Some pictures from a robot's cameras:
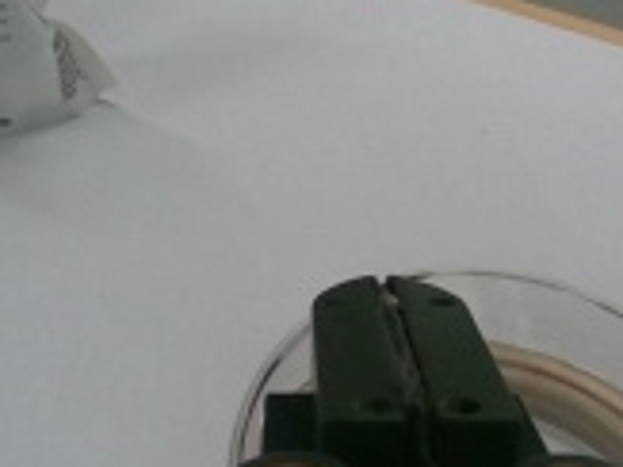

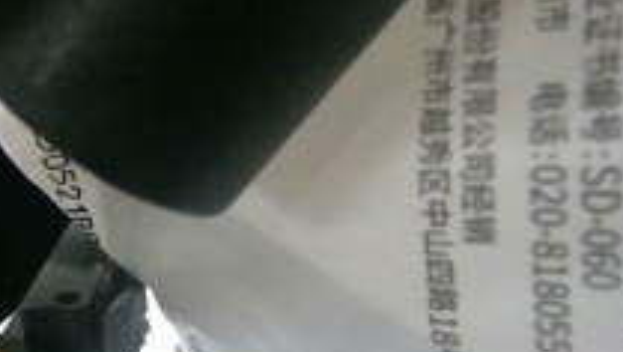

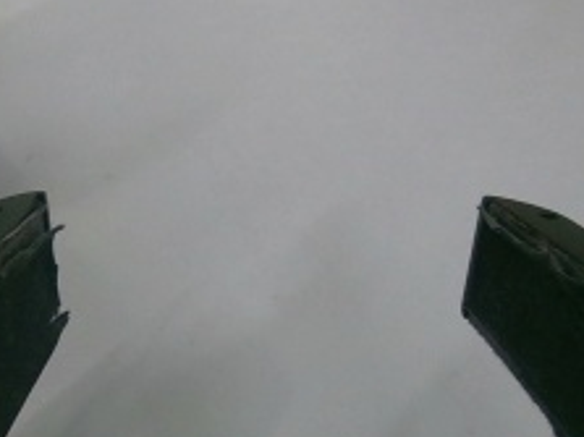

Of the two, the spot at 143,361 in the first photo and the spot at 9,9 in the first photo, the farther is the spot at 9,9 in the first photo.
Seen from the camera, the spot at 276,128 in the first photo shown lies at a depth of 39.3 centimeters.
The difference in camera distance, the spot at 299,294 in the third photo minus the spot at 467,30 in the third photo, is -7.5 centimeters.
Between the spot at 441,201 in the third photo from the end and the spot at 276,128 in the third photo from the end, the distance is 9.0 centimeters.
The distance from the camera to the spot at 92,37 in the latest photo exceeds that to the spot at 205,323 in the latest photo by 5.0 centimeters.
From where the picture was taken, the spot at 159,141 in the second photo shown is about 5.0 centimeters away.
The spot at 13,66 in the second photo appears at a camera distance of 4.3 centimeters.
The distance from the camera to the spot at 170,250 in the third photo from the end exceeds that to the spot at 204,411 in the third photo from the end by 6.3 centimeters.
